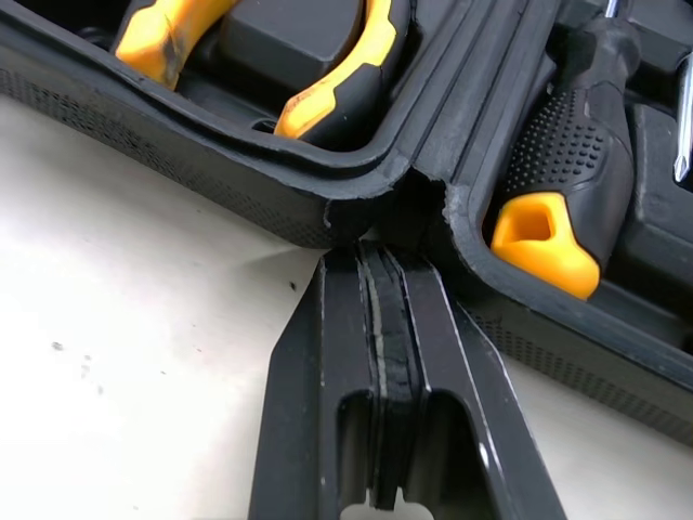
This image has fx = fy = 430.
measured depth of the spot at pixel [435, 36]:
0.092 m
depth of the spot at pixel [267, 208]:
0.082 m
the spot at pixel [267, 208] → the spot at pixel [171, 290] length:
0.030 m
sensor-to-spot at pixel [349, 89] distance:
0.085 m
